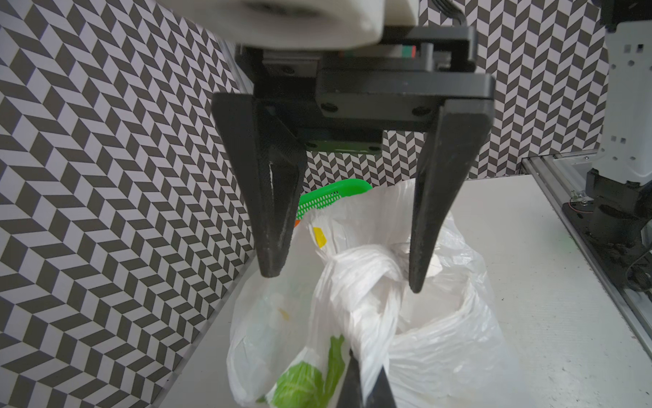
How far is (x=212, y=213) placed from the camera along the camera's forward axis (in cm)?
56.3

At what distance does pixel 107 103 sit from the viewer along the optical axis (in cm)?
42.2

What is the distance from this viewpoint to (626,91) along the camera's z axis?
237 millimetres

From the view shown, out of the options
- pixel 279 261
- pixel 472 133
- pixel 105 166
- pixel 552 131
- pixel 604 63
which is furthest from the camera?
pixel 552 131

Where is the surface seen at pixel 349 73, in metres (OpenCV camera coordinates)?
(0.010, -0.046, 0.095)

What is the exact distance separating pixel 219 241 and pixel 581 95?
85.9cm

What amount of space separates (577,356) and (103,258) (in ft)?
2.184

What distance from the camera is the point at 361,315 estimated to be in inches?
3.65

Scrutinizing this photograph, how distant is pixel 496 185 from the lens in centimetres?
54.8

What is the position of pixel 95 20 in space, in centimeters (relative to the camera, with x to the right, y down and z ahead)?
(-33.3, -25.0, 42.2)

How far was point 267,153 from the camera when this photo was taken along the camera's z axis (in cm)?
11.8

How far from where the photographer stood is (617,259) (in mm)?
317

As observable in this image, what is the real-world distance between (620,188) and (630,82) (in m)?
0.139

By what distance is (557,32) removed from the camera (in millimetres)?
455

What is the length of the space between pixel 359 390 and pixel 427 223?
65mm

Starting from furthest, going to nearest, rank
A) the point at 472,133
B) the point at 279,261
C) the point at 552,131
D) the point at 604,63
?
the point at 552,131 > the point at 604,63 > the point at 279,261 > the point at 472,133

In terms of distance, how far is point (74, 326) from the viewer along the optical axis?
35.5 centimetres

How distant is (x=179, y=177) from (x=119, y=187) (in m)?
0.098

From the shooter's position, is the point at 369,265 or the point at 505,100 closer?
the point at 369,265

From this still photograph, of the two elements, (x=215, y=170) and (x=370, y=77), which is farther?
(x=215, y=170)

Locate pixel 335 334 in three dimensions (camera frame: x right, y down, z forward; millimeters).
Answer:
(5, 53, 101)

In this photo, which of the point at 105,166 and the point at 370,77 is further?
the point at 105,166

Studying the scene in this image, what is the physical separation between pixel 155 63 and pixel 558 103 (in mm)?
831
